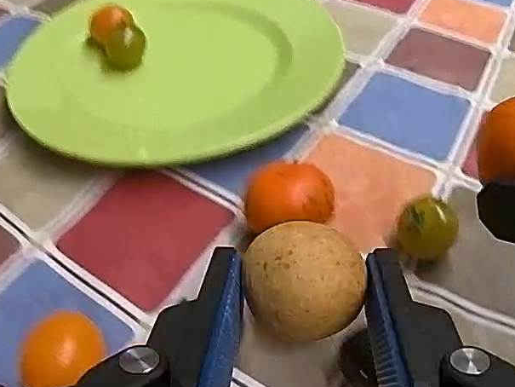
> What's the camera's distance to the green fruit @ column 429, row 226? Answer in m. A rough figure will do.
Close to 0.22 m.
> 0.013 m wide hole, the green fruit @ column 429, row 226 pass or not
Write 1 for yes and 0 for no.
0
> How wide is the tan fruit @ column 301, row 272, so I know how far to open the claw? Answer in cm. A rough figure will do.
About 3 cm.
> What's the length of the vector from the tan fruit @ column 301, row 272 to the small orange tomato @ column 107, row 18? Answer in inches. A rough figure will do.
Approximately 11 in.
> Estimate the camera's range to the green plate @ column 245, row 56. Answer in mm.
342 mm or so.
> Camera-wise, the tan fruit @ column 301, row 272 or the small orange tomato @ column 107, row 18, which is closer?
The tan fruit is in front.
